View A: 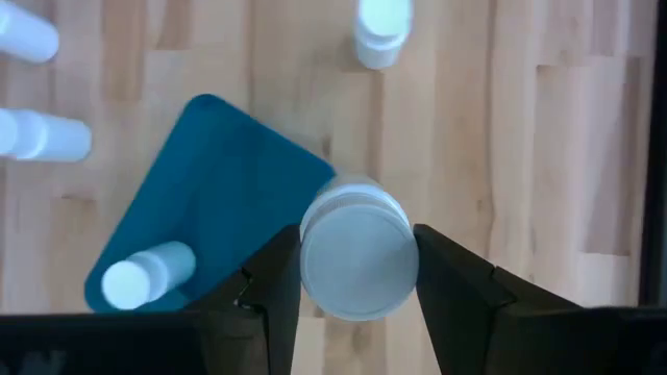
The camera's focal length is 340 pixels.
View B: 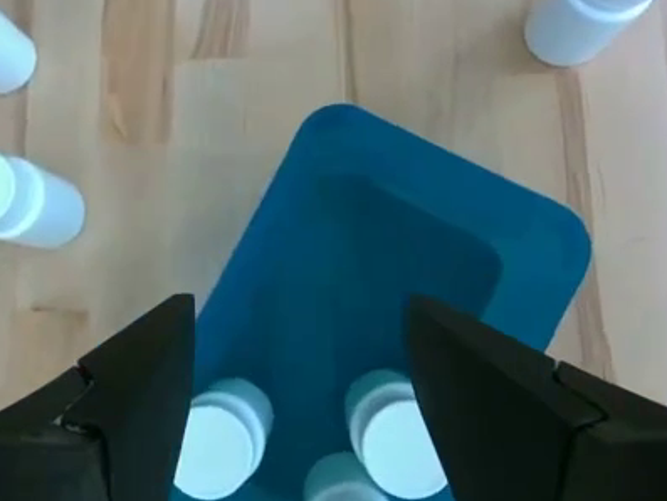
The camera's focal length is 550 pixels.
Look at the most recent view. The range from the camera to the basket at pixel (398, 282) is 289mm.
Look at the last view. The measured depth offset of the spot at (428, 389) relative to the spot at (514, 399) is 24mm.
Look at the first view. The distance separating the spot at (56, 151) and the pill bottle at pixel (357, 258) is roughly 310mm.
